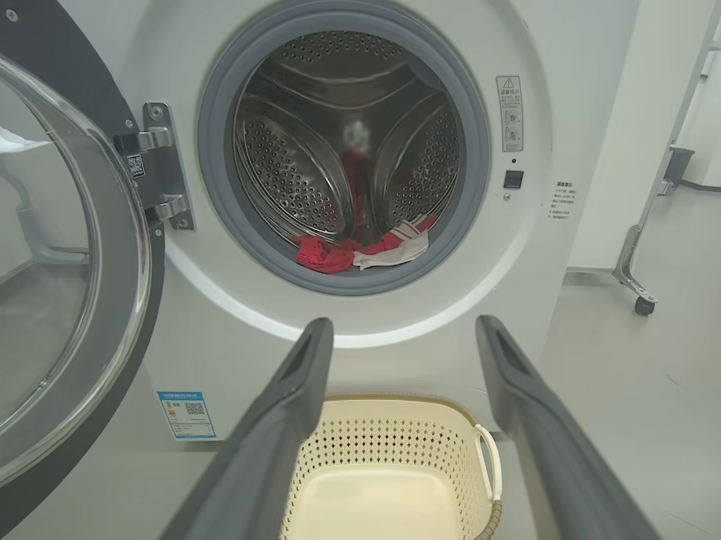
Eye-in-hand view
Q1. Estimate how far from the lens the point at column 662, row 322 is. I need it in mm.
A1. About 975 mm.

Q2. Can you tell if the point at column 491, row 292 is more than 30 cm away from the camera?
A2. yes

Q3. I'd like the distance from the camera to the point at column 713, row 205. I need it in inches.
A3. The point at column 713, row 205 sits about 88.0 in away.

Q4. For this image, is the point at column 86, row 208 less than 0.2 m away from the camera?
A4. no

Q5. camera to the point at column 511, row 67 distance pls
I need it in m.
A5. Around 0.370 m.

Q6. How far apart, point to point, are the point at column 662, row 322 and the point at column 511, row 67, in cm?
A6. My estimate is 101.3 cm.

